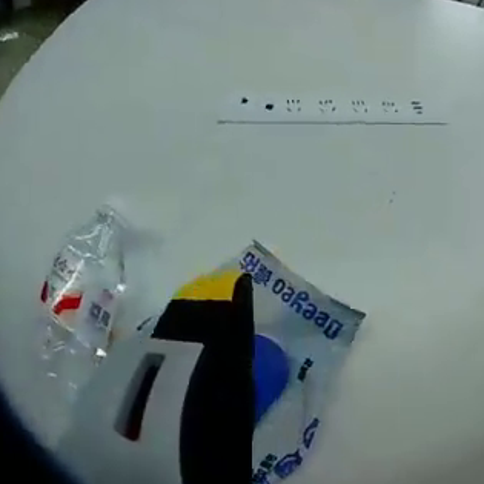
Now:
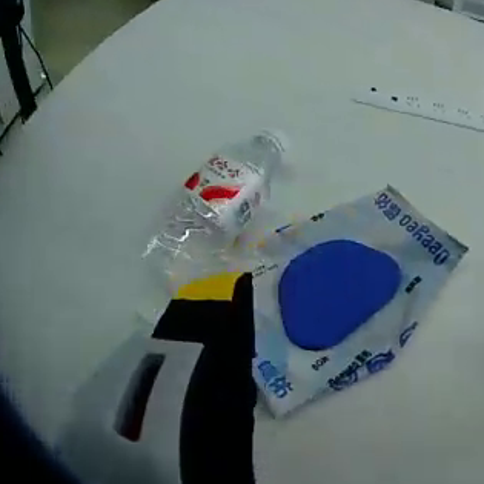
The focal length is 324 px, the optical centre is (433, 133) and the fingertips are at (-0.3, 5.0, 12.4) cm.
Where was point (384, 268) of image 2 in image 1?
[265, 352]
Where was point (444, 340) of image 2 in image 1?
[364, 419]
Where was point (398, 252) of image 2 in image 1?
[277, 331]
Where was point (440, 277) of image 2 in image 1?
[336, 355]
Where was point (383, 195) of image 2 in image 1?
[249, 255]
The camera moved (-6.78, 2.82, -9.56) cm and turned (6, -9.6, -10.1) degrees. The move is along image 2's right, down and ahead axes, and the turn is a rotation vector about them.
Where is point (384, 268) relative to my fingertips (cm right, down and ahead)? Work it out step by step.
Match in image 1: (265, 352)
Lens distortion: too large to triangulate
Depth ≈ 25.3 cm
Right of the camera ≈ -4.1 cm
Down from the camera ≈ 11.3 cm
From the fingertips = (right, down, depth) − fingertips = (-4.1, 11.3, 25.3) − (-0.3, 5.0, 12.4) = (-3.8, 6.3, 12.9) cm
If I closed now, would that point be between the fingertips? no
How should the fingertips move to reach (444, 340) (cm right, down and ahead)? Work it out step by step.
Match in image 1: (364, 419)
Lens distortion: too large to triangulate
Depth ≈ 22.8 cm
Right of the camera ≈ 0.9 cm
Down from the camera ≈ 17.1 cm
From the fingertips = (right, down, depth) − fingertips = (0.9, 17.1, 22.8) − (-0.3, 5.0, 12.4) = (1.2, 12.1, 10.4) cm
If I closed now, would that point be between the fingertips? no
